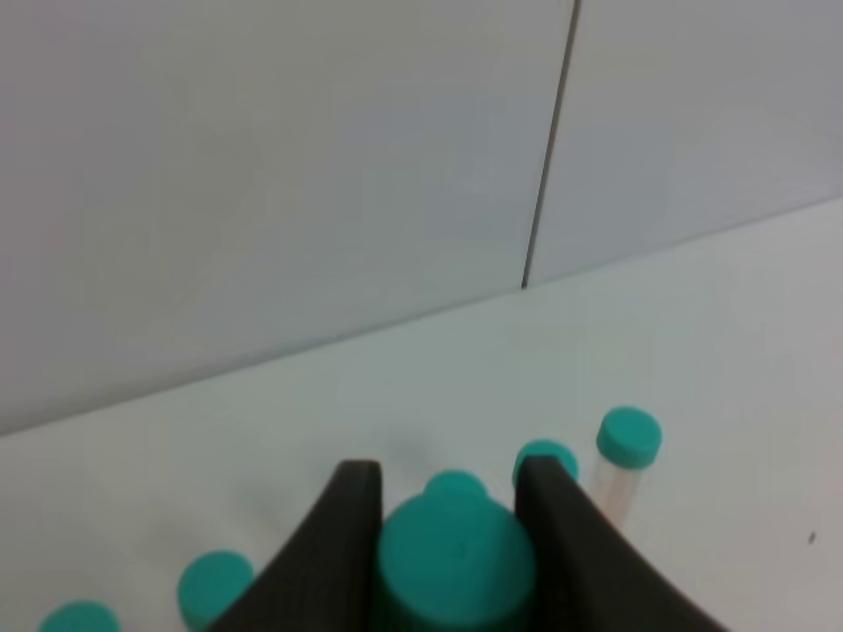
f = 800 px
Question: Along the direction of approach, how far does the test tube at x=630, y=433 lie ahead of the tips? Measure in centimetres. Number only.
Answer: 11.0

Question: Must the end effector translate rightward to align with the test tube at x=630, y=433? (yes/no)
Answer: yes

